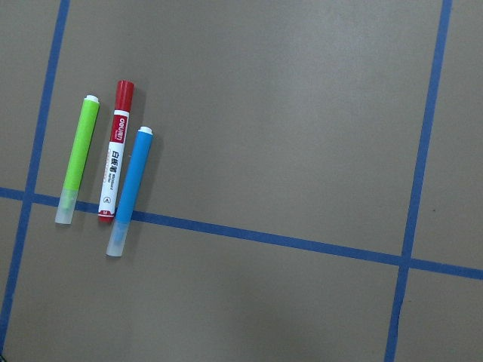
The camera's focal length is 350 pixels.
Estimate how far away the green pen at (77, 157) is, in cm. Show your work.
Real size ≈ 13.4 cm
Endpoints: (62, 223), (93, 95)
Size in pixels = √((93 - 62)² + (223 - 95)²) = 132 px
Distance = focal length · real size / size in pixels = 350 · 13.4 / 132 = 35.5 cm
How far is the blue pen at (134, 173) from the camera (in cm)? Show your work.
Real size ≈ 13.4 cm
Endpoints: (113, 256), (147, 127)
Size in pixels = √((147 - 113)² + (256 - 127)²) = 133 px
Distance = focal length · real size / size in pixels = 350 · 13.4 / 133 = 35.3 cm
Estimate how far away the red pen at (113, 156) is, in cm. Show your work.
Real size ≈ 14.3 cm
Endpoints: (104, 220), (126, 80)
Size in pixels = √((126 - 104)² + (220 - 80)²) = 142 px
Distance = focal length · real size / size in pixels = 350 · 14.3 / 142 = 35.2 cm
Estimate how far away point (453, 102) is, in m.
0.361
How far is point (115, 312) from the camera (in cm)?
35.6
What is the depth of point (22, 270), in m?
0.358
